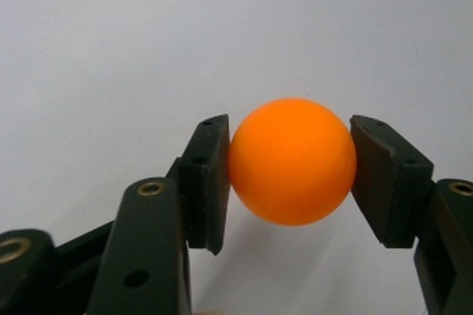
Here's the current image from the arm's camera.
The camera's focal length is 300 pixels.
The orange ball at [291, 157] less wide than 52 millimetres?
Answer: yes
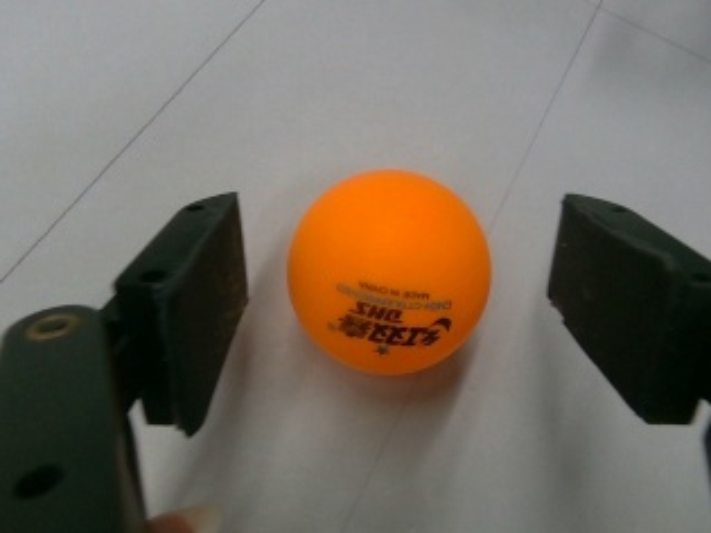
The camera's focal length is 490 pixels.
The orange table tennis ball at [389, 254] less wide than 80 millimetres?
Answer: yes
